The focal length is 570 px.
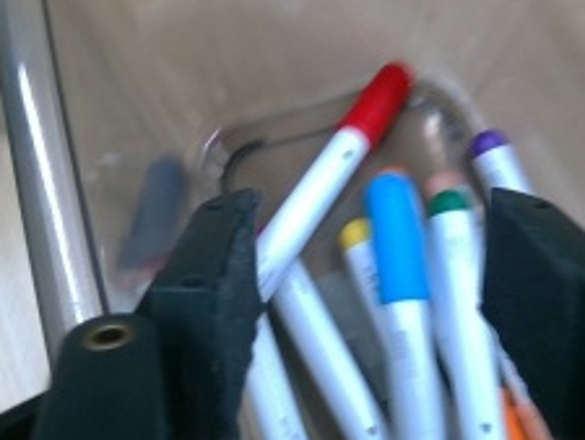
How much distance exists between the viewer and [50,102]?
10.2cm

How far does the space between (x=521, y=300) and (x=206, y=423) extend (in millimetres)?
47

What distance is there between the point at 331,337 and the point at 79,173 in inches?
4.78

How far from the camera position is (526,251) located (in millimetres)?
80

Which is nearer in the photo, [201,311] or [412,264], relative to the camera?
[201,311]

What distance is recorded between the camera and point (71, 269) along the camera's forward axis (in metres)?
0.092

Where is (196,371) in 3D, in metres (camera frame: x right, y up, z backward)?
(-0.012, -0.019, -0.072)

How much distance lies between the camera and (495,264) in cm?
9.1

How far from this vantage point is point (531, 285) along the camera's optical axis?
78 mm

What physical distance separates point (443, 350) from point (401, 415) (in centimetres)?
2.5

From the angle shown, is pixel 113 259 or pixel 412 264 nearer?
pixel 412 264

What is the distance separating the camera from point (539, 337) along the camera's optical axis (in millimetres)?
77

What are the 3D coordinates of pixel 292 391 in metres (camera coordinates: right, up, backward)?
(0.000, -0.060, -0.202)

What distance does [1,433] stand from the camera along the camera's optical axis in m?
0.067

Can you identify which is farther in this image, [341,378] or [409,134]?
[409,134]

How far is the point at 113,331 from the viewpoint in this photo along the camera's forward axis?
0.069 meters

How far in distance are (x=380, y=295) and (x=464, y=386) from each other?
39mm

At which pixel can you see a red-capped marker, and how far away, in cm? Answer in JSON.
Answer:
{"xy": [347, 147], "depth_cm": 21.7}
